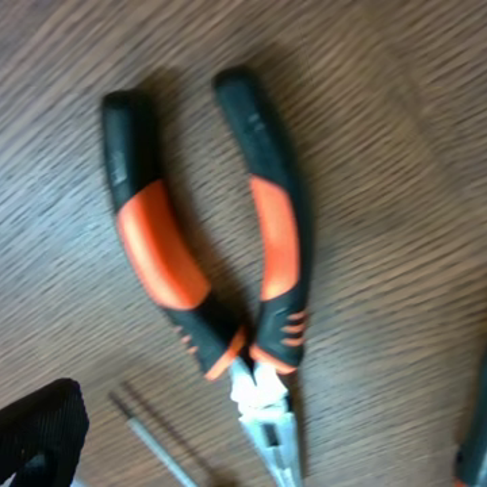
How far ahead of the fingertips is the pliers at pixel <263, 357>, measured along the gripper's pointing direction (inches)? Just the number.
1.5
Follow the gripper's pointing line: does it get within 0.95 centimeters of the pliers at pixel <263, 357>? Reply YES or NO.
NO.
